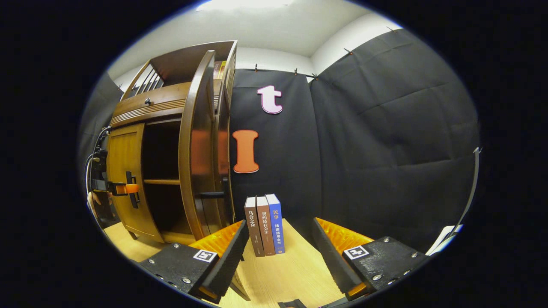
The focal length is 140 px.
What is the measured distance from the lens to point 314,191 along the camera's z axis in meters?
1.00

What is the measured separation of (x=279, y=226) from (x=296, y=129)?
81.2 centimetres

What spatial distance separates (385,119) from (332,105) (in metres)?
0.49

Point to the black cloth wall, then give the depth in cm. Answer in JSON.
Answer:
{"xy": [385, 141], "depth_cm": 55.4}

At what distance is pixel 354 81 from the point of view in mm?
699

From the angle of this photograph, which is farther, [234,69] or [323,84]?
[323,84]

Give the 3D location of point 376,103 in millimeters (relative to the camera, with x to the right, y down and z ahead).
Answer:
(590, -352, 576)

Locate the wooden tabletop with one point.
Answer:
(296, 273)

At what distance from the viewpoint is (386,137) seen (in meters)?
0.55

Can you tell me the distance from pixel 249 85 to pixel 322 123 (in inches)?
28.16

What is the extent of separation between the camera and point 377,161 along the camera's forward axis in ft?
1.96

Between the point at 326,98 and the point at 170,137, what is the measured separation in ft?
3.94

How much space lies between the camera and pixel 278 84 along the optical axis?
107.9 cm

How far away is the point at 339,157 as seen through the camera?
876mm

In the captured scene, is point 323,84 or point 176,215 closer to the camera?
point 176,215

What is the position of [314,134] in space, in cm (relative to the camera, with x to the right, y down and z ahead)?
(31.0, -20.9, 105.4)

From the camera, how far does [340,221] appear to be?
31.30 inches

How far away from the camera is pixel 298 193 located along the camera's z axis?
99.2 centimetres

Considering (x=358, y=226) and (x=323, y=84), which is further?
(x=323, y=84)
